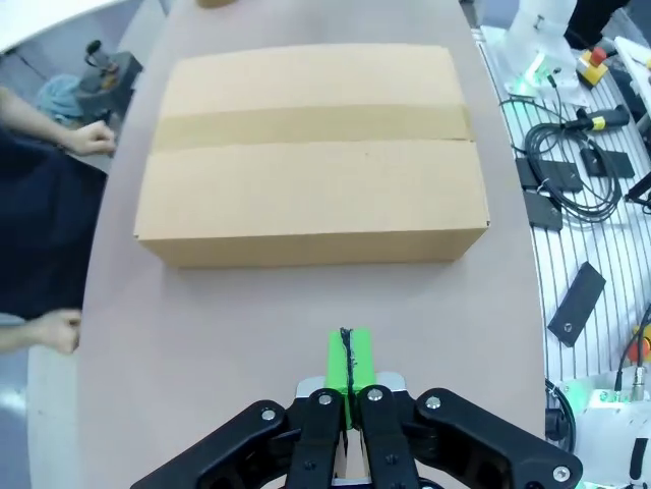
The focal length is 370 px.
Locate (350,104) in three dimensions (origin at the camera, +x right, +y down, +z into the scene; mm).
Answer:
(29, -156, 377)

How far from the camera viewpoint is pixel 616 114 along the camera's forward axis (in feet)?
2.034

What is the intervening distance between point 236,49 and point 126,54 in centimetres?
110.2

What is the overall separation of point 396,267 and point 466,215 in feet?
0.389

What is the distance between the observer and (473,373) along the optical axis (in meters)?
0.381

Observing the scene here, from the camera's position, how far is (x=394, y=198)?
340 millimetres

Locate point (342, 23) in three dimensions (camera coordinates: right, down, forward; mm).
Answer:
(33, -397, 568)

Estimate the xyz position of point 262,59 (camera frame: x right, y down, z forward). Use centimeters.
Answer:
(-7.4, -23.2, 40.8)

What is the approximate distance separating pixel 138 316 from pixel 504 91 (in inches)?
31.72

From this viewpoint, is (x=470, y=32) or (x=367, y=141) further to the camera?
(x=470, y=32)

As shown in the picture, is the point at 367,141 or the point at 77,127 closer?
the point at 367,141

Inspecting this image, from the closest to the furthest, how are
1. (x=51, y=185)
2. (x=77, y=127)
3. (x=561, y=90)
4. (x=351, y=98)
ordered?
(x=351, y=98)
(x=51, y=185)
(x=561, y=90)
(x=77, y=127)

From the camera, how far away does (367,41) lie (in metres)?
0.551

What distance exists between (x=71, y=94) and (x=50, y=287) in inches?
52.62

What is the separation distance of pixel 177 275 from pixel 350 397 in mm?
370

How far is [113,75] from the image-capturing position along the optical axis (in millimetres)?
1224

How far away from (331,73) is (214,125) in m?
0.146

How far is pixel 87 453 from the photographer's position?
1.178 ft

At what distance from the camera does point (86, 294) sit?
16.87 inches

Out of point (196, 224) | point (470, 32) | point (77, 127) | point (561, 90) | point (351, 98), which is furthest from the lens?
point (77, 127)

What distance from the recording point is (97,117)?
1316mm

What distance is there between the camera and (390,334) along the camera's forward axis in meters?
0.400

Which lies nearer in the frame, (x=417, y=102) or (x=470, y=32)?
(x=417, y=102)
